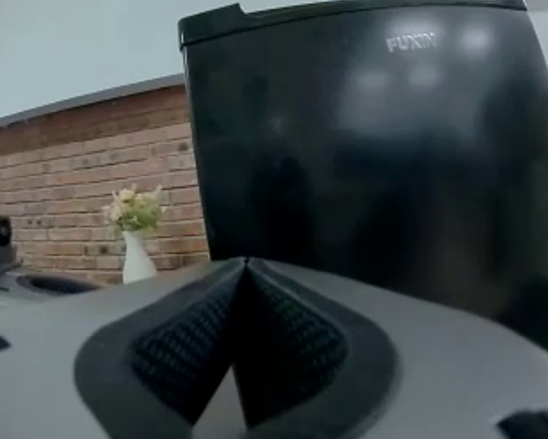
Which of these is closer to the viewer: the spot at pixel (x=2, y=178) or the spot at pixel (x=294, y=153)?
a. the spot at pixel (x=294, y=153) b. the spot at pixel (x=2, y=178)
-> a. the spot at pixel (x=294, y=153)
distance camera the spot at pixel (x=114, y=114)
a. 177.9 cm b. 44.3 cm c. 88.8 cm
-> c. 88.8 cm
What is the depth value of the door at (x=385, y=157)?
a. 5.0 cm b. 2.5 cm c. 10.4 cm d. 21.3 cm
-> d. 21.3 cm
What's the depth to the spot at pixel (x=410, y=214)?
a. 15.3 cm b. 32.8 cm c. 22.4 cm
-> c. 22.4 cm
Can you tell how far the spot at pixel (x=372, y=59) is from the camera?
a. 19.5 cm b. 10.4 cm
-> a. 19.5 cm
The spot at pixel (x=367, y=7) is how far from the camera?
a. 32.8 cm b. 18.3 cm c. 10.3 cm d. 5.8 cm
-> b. 18.3 cm
